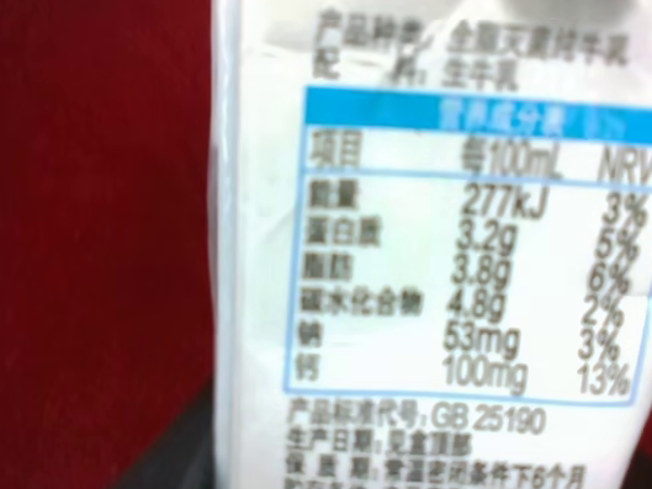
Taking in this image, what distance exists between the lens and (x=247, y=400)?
2.94 inches

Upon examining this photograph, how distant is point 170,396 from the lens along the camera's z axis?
0.371 m

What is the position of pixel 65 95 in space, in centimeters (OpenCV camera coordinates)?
(-13.9, -8.0, 41.0)

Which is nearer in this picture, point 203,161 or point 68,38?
point 203,161

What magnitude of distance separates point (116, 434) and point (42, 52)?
209 millimetres

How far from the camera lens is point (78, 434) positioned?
0.382 metres

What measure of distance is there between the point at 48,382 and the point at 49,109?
14.5cm

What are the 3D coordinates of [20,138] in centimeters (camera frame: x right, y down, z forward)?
(-16.4, -5.7, 41.4)

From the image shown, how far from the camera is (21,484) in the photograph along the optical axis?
386 millimetres

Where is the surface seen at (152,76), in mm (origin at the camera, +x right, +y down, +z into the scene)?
(-90, -88, 397)

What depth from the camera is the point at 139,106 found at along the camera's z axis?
397 millimetres

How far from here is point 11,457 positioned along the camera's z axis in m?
0.390

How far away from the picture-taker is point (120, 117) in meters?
0.399

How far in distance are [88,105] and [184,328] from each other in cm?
13.2

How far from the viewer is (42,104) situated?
41.4 cm

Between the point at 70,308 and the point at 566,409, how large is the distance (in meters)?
0.356

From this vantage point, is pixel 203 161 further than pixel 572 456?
Yes

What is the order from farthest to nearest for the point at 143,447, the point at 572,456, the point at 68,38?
1. the point at 68,38
2. the point at 143,447
3. the point at 572,456

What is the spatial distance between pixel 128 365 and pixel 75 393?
0.032 m

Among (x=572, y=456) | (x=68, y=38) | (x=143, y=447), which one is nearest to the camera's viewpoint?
(x=572, y=456)

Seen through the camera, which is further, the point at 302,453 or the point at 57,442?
the point at 57,442

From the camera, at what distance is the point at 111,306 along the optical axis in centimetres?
38.7
